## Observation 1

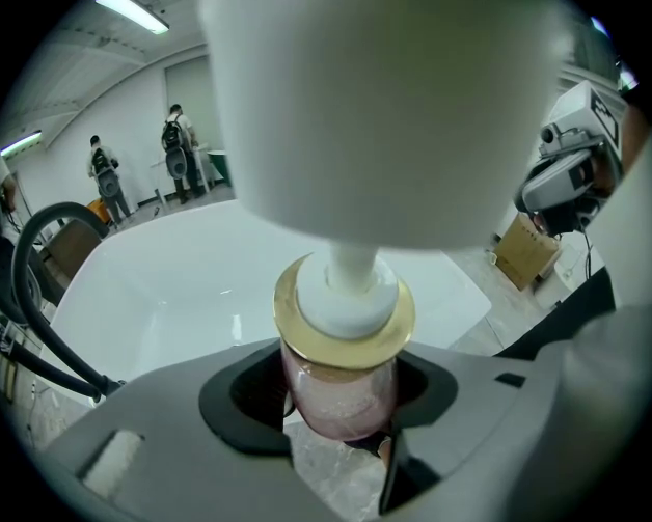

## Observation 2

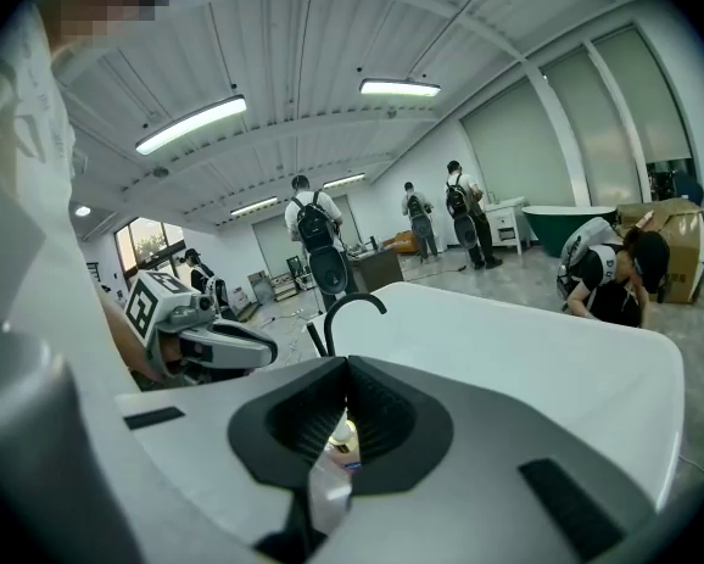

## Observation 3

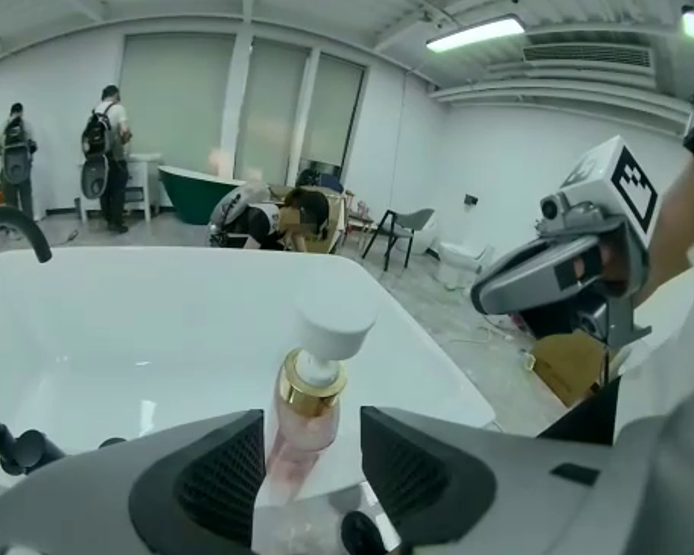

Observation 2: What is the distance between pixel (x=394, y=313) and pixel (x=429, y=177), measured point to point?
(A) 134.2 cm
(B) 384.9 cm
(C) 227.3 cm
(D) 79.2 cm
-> B
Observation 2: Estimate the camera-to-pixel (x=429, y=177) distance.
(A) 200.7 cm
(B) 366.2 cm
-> B
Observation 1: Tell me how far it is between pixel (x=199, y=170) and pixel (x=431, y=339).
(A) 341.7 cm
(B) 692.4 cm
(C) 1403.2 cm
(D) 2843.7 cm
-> A
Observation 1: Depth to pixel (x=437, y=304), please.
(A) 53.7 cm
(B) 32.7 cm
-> B
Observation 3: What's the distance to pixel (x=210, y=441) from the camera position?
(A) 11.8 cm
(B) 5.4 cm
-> B
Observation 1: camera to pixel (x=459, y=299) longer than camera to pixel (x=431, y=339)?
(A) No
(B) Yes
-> B
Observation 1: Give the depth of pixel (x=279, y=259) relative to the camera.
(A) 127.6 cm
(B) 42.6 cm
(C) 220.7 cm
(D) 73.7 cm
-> D
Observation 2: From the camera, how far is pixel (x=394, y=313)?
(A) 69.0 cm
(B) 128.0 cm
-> B
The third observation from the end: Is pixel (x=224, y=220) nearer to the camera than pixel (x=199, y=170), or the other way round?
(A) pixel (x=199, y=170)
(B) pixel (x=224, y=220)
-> B
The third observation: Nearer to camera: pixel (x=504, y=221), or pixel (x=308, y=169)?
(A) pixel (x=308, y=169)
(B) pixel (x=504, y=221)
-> B
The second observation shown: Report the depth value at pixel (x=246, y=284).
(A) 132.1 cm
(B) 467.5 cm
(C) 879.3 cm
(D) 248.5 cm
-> B
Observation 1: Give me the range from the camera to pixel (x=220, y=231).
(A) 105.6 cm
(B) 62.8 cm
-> B
